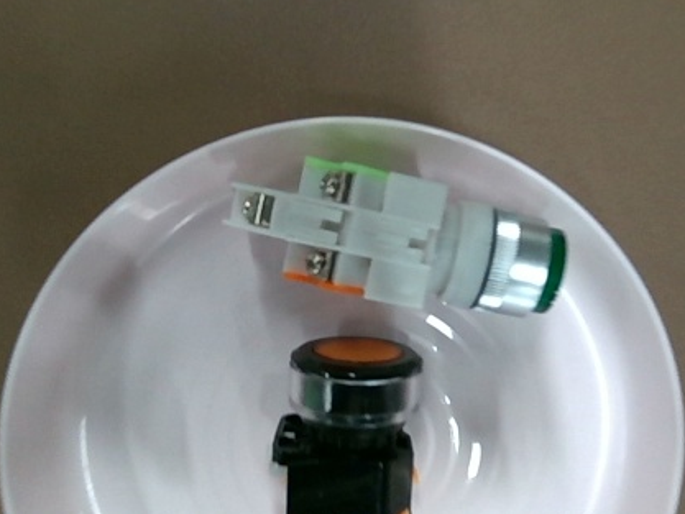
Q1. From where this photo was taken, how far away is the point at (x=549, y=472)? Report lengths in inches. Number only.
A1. 7.1

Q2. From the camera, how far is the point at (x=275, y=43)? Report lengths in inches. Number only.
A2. 7.1

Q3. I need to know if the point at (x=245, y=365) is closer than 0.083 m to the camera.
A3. nope

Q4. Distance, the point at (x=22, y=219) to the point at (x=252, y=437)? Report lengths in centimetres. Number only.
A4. 8.7

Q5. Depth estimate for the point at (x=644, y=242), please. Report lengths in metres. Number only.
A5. 0.180

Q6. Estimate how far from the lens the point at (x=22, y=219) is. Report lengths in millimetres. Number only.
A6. 184

